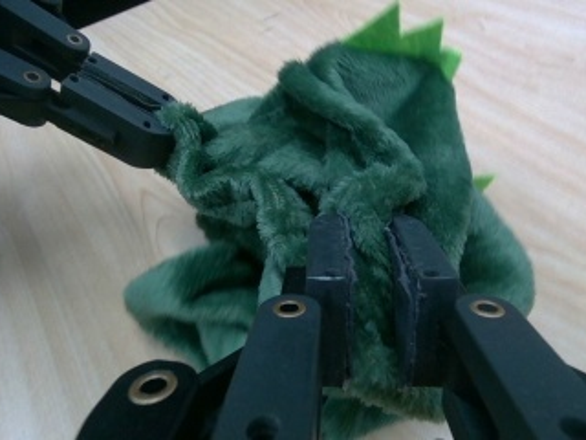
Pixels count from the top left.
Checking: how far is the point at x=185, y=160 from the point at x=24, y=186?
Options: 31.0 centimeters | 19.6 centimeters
19.6 centimeters
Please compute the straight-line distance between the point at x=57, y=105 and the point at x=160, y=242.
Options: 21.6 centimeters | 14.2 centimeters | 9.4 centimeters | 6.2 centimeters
9.4 centimeters
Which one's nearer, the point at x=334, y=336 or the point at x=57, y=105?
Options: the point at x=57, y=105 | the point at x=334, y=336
the point at x=334, y=336
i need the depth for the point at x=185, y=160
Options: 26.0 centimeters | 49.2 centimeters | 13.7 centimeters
13.7 centimeters
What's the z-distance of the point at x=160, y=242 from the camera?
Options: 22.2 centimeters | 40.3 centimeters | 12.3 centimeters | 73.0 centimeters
22.2 centimeters
